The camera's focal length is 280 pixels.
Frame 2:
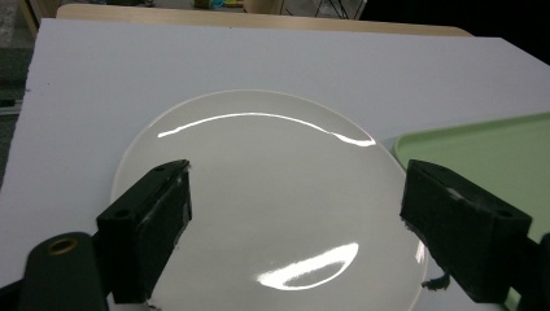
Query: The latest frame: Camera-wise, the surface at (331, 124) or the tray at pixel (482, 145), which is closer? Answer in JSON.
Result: {"answer": "surface at (331, 124)"}
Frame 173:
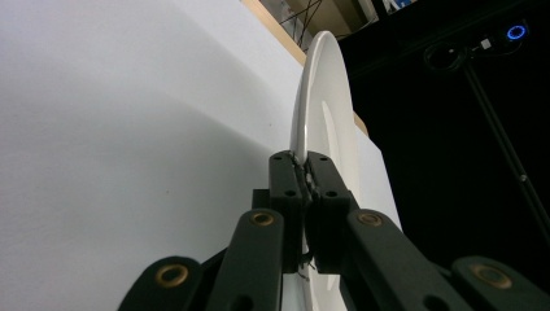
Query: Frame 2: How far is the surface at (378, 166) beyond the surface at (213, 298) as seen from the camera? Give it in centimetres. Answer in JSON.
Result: {"answer_cm": 9.5}
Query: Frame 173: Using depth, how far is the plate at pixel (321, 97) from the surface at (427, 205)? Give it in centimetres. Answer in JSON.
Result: {"answer_cm": 103.1}
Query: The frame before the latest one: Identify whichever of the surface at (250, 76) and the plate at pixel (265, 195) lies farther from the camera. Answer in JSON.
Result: {"answer": "surface at (250, 76)"}
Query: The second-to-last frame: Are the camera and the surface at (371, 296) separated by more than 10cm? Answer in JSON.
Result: {"answer": true}
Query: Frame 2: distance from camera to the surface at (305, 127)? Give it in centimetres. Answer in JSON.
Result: {"answer_cm": 24.9}
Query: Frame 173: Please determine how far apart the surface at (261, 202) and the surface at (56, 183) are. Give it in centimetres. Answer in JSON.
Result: {"answer_cm": 9.6}
